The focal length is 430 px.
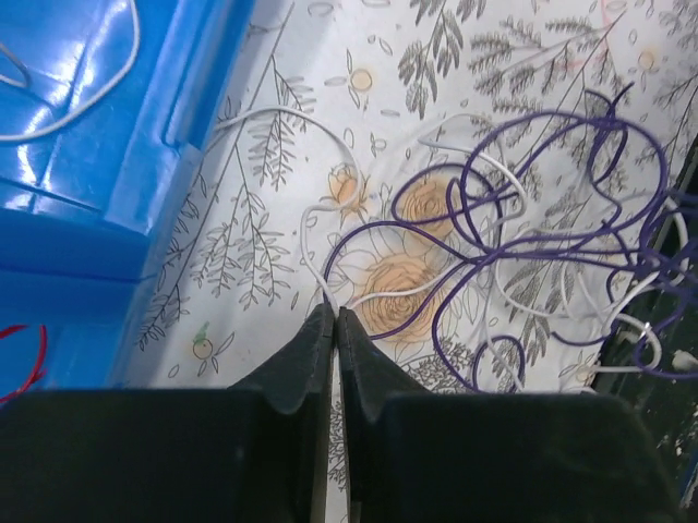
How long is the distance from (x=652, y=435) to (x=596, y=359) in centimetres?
6.0

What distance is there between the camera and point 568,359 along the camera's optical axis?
0.213 m

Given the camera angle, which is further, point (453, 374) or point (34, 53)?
point (453, 374)

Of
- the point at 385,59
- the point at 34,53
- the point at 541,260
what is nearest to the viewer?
the point at 34,53

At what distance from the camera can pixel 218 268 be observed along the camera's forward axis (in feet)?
0.577

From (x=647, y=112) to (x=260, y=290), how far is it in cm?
21.2

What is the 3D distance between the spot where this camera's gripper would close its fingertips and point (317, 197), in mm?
58

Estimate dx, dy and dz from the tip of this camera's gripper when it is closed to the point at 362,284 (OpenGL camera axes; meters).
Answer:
(0.011, 0.009, -0.040)

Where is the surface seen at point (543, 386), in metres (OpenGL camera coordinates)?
(0.101, -0.060, -0.211)

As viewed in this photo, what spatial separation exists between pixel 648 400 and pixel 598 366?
0.129ft

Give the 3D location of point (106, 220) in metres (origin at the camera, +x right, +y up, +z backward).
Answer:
(-0.063, 0.012, -0.114)

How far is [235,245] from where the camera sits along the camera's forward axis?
0.177 metres

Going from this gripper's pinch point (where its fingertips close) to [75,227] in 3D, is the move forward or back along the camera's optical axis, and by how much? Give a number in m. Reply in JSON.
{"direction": "back", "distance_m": 0.052}

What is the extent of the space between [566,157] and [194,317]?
0.188 m

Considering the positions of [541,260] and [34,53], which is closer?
[34,53]

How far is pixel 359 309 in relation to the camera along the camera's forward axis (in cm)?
18.9

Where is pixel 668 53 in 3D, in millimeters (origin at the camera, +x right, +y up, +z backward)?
(166, 108, -215)

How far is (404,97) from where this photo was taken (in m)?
0.188

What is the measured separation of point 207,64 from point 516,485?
136 millimetres

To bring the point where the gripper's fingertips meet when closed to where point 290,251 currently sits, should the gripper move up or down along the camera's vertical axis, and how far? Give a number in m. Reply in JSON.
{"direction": "up", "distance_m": 0.024}

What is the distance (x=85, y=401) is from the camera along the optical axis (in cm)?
3.3

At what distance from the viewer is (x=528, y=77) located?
0.200 meters

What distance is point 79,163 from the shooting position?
16.0 centimetres

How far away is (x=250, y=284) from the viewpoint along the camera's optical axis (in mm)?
179

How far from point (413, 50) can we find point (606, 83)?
10.1cm

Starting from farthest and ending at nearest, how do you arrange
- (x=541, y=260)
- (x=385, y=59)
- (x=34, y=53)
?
(x=541, y=260), (x=385, y=59), (x=34, y=53)

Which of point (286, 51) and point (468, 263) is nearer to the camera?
point (286, 51)
